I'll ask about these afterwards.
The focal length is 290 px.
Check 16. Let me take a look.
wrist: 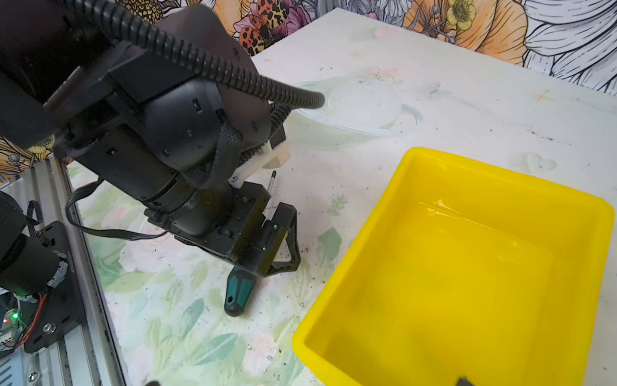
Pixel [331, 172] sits 44 centimetres from the camera.
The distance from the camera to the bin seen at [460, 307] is 28 centimetres.
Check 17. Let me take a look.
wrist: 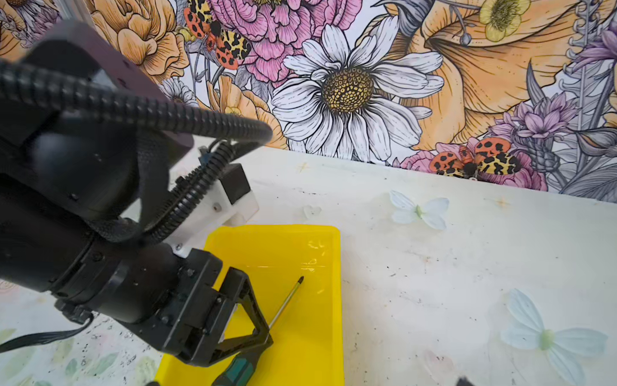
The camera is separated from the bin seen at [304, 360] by 33 centimetres.
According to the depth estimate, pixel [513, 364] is 31 centimetres from the camera.
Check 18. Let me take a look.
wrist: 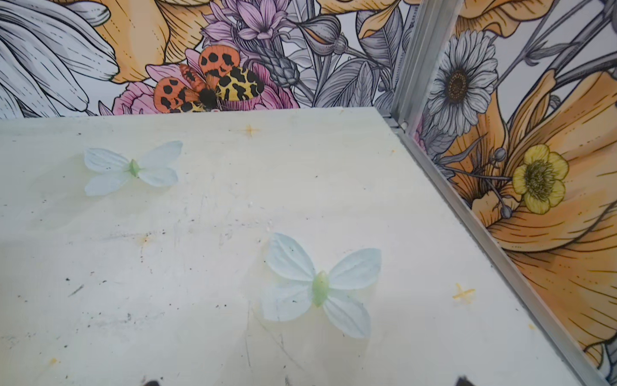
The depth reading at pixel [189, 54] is 40 centimetres.
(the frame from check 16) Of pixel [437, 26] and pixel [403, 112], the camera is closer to pixel [403, 112].
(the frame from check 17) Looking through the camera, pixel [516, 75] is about 48 centimetres away.
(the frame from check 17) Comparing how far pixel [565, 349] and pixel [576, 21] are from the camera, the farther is pixel [576, 21].
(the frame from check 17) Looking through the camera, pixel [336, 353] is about 27 centimetres away.
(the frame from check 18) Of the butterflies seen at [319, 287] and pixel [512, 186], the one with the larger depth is pixel [512, 186].
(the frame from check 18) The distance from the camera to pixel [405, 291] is 24 centimetres.
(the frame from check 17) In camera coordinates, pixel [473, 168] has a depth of 58 centimetres.
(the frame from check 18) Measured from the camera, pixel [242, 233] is 27 centimetres away.
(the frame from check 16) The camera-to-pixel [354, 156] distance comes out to 45 centimetres.
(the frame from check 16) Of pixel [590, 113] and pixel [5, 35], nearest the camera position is pixel [5, 35].
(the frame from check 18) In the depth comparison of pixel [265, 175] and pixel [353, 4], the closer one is pixel [265, 175].
